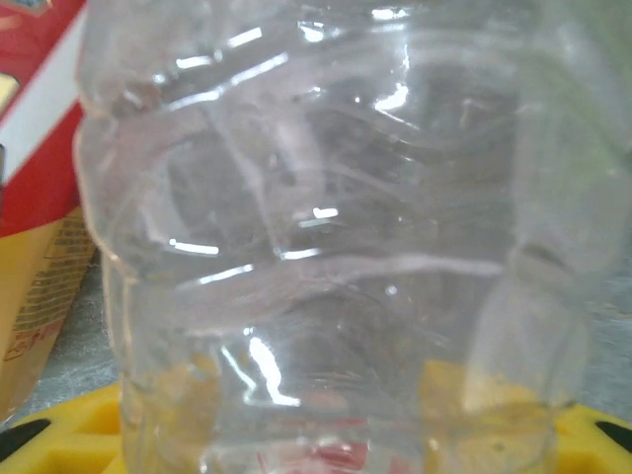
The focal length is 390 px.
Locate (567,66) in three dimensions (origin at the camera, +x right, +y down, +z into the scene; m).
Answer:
(0.114, -0.077, 0.176)

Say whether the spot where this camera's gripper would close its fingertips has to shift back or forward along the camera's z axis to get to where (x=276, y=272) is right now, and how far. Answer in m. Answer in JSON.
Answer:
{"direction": "forward", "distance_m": 0.067}

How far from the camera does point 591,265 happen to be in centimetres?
17.4

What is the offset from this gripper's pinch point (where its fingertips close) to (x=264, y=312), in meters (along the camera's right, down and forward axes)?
(-0.023, -0.003, 0.064)

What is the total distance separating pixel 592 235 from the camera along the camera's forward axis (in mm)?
174

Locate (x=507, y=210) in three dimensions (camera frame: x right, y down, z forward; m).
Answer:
(0.084, -0.010, 0.172)

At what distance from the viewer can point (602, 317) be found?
17.8 cm

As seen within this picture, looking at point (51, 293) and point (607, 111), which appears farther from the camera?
point (607, 111)

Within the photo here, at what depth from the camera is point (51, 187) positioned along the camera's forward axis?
11.2 centimetres

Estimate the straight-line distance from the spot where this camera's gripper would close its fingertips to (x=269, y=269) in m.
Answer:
0.073

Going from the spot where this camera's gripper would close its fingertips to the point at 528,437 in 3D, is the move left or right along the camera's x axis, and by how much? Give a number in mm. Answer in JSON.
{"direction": "right", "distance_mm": 34}

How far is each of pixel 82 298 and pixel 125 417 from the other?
0.110 m

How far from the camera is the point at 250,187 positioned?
0.160 m

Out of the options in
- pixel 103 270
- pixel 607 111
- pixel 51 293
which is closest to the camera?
pixel 51 293

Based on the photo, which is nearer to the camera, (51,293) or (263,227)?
(51,293)

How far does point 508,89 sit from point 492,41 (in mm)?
22

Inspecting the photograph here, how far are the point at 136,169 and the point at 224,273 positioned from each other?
55 mm

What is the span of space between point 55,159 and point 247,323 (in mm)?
87

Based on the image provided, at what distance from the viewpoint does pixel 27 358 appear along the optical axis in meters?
0.124

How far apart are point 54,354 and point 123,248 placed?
5.4 cm

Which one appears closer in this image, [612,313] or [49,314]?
[49,314]

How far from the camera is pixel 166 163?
16.0cm

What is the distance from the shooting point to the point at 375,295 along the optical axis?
165mm

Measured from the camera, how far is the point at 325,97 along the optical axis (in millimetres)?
167

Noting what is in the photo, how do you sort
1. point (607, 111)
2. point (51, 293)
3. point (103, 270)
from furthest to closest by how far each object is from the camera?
point (607, 111) → point (103, 270) → point (51, 293)

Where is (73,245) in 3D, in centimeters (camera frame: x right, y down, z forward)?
(-8.3, 0.4, 12.9)

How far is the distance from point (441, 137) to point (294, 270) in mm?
87
